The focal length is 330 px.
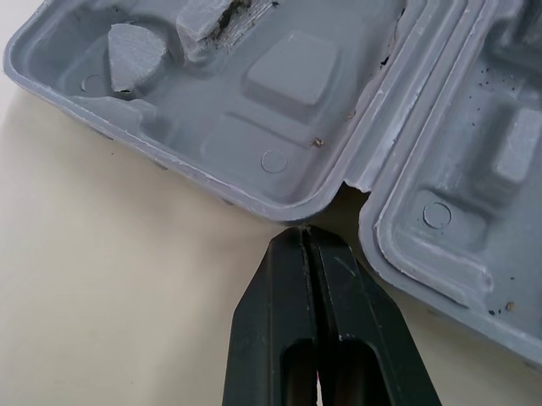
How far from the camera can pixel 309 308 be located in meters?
0.06

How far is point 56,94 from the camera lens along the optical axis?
98 millimetres

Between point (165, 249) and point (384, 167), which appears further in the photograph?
point (165, 249)

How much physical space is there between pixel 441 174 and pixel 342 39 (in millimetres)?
54

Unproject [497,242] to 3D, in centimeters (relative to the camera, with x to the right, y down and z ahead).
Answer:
(5.9, 1.0, 8.8)

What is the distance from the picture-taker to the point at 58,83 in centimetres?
11.3

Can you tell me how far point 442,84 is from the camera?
0.281ft

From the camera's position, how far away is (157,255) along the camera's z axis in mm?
101

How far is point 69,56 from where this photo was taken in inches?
4.54

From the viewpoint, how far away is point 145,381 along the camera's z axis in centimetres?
9.0

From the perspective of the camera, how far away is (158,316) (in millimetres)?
95

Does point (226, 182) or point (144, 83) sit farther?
point (144, 83)

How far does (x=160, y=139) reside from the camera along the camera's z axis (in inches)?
4.01

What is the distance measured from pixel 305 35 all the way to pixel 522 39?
66 mm

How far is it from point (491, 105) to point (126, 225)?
11.9 centimetres

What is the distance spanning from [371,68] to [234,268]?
7.4 cm

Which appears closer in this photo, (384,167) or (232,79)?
(384,167)

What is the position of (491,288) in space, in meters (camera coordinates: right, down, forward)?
(0.052, 0.020, 0.078)

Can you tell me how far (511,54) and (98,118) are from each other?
0.412ft

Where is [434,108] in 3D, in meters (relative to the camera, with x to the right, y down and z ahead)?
(0.040, -0.024, 0.083)

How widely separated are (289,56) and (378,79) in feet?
0.11
